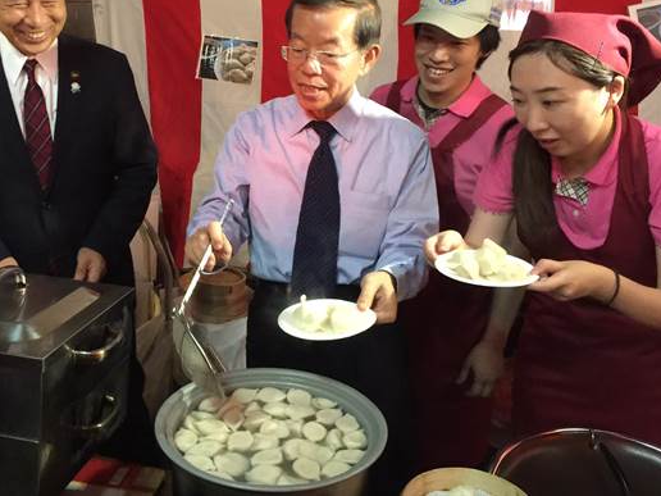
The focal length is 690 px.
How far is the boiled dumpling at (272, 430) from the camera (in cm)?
166.9
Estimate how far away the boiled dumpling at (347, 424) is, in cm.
165.0
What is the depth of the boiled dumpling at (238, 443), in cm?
163.1
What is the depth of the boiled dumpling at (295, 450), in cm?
161.5
